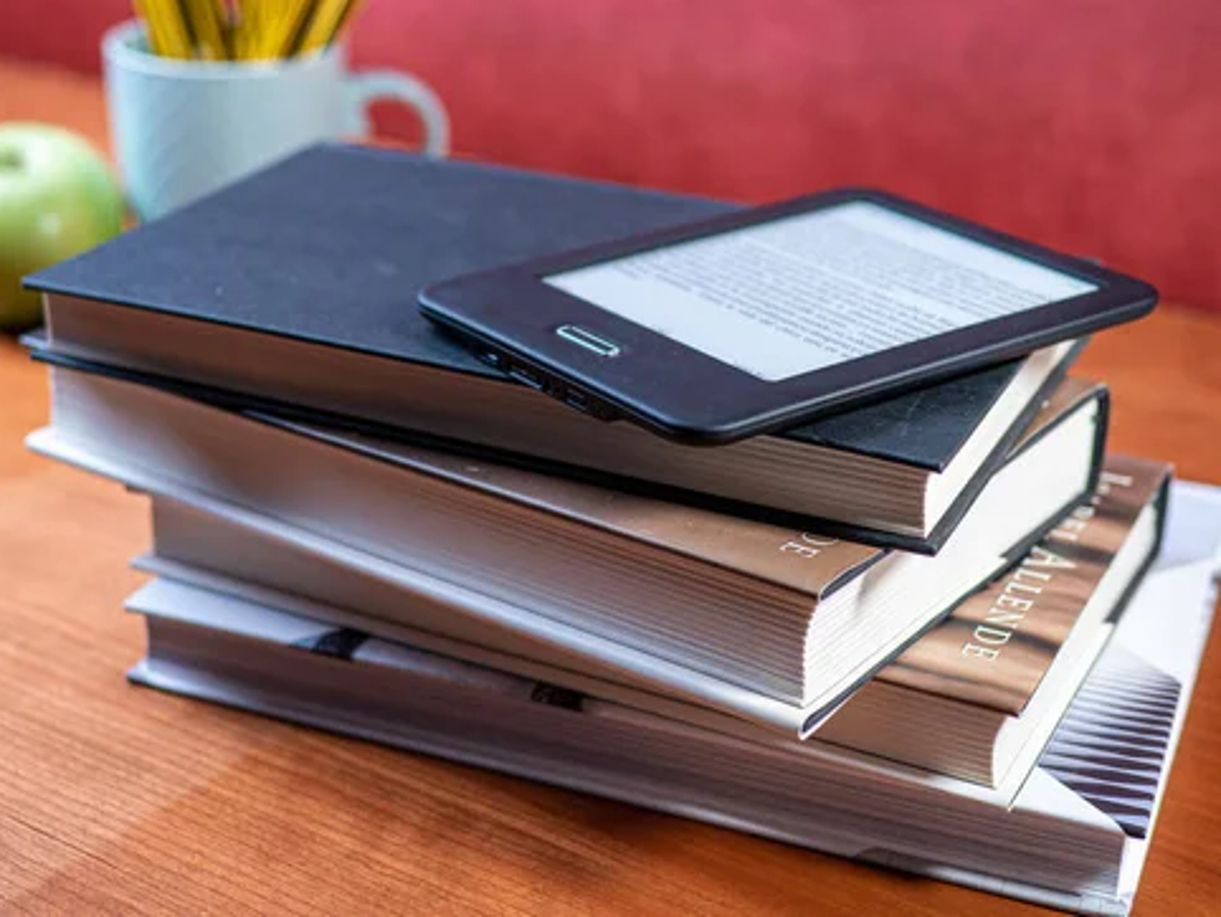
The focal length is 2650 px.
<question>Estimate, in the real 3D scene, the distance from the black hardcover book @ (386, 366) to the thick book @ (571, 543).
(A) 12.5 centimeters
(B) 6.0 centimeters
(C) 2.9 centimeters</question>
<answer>B</answer>
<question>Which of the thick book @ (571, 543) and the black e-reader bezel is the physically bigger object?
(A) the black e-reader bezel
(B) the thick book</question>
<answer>B</answer>
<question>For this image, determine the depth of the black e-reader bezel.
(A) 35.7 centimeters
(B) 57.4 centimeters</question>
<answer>B</answer>
